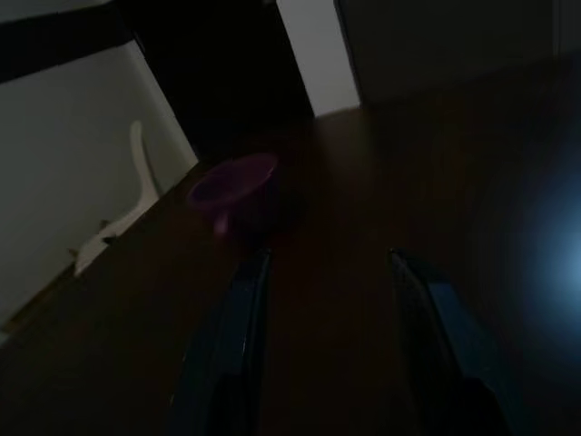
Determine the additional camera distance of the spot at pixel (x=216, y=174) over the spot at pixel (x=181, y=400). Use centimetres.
35.2 centimeters

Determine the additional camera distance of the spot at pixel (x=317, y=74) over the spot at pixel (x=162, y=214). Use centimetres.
43.3 centimeters

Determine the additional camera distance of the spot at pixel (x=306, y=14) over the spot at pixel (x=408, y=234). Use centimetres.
65.3 centimeters

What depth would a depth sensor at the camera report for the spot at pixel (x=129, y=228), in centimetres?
59.9 centimeters

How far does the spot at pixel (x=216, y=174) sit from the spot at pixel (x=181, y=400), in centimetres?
36.6 centimeters

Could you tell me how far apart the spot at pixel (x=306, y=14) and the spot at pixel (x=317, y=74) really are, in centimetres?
15.1 centimeters

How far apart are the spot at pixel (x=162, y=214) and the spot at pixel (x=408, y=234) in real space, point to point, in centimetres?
42.4 centimeters

